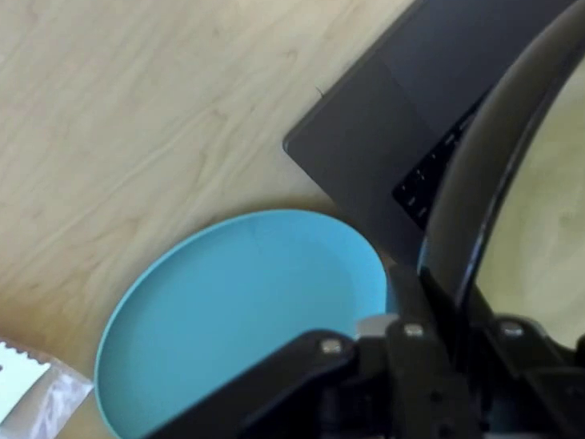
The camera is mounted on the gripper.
> Which of the two, the plate at column 238, row 319 or the spot at pixel column 279, row 368, is further from the camera?
the plate at column 238, row 319
> Which of the two, the spot at pixel column 495, row 191 or the spot at pixel column 163, row 13, is further from the camera?
the spot at pixel column 163, row 13
> Which of the two, the spot at pixel column 385, row 342 or the spot at pixel column 310, row 161, is further from the camera?
the spot at pixel column 310, row 161
> Which of the two, the spot at pixel column 244, row 324 or the spot at pixel column 575, row 216, is further from the camera?
the spot at pixel column 244, row 324
> Measure how far the plate at column 238, row 319 and the spot at pixel column 279, row 368 are from each other. No need to be exact. Write numbers in words.
thirty-nine centimetres
> What is the direct line distance between the spot at pixel column 244, row 324 and the spot at pixel column 575, row 216? No need to be exact. Write numbers in words.
thirty-three centimetres
